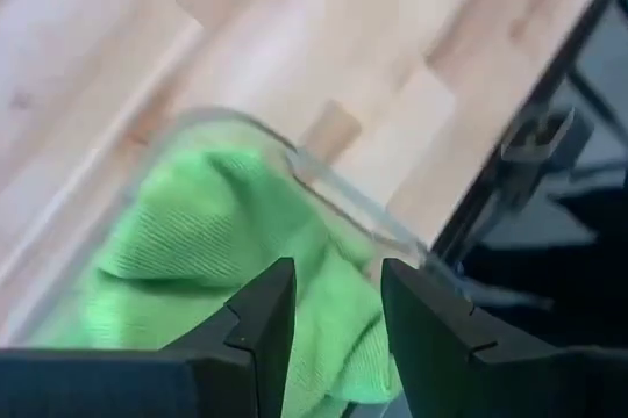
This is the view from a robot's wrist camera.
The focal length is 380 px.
| viewer distance to the green towel at (221, 216) (m) | 0.17 |
| left or right the green towel at (221, 216) | left |
